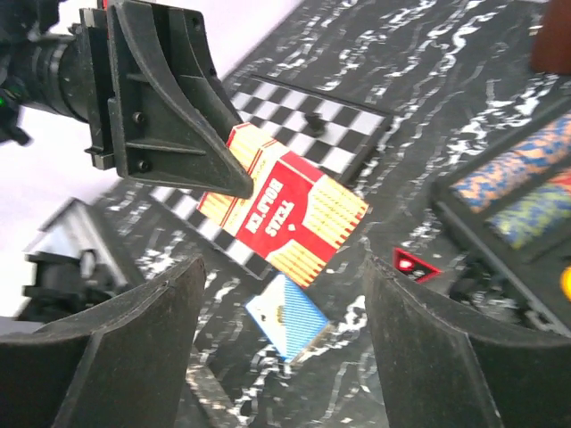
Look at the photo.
Query: How close are the fingertips to the chessboard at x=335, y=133, distance-wise?
Options: 18.3 cm | 87.1 cm | 40.0 cm
Result: 40.0 cm
Query: The black-and-red triangular spade marker at x=407, y=263 is on the left or the right of the end effector?
Options: left | right
Result: right
Query: Estimate the distance from the camera to the black-and-red triangular spade marker at x=407, y=263.
Options: 167.6 cm | 81.9 cm | 40.0 cm
Result: 40.0 cm
